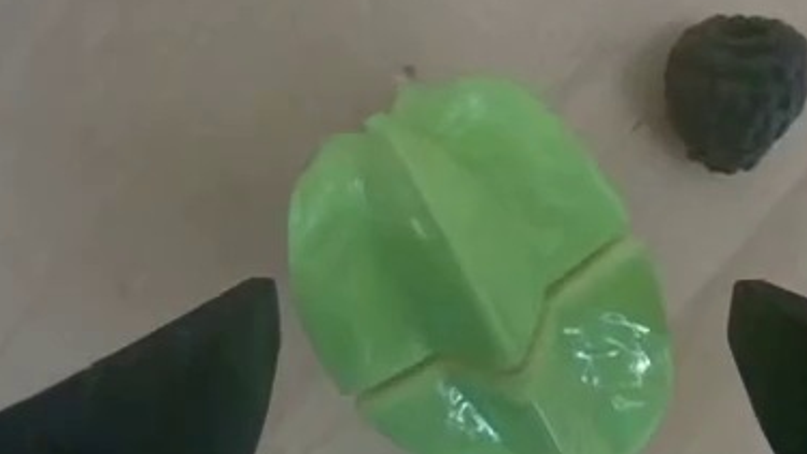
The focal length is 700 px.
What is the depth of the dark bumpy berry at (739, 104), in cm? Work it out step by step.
Actual size ≈ 2.7 cm
Edge pixels: (739, 16), (739, 171)
Size in the image = 171 − 16 = 155 px
Distance = focal length × actual size ÷ size in the image = 700 × 2.7 ÷ 155 = 12.2 cm
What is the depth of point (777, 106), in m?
0.115
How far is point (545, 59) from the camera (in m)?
0.125
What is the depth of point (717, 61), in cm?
11.9
